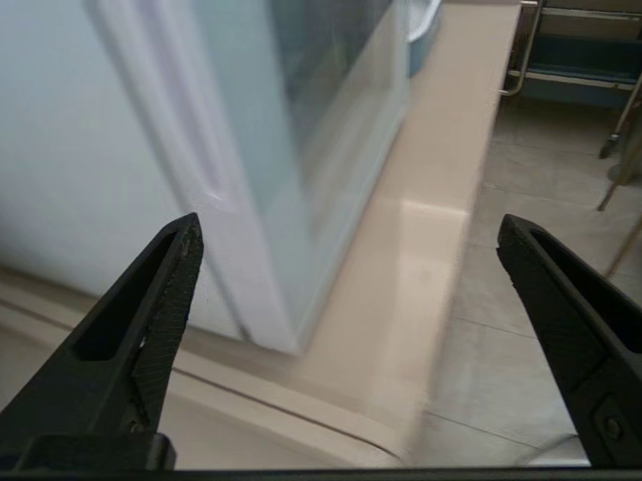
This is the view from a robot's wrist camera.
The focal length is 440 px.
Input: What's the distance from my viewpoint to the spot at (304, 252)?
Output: The spot at (304, 252) sits about 32 cm away.
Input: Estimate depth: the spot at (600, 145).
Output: It's roughly 190 cm from the lens.
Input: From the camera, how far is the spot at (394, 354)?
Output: That's 36 cm.
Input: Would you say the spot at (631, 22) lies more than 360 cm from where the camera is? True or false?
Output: False.
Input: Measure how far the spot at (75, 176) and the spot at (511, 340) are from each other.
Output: Looks like 134 cm.
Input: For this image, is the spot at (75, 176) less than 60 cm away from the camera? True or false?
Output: True.
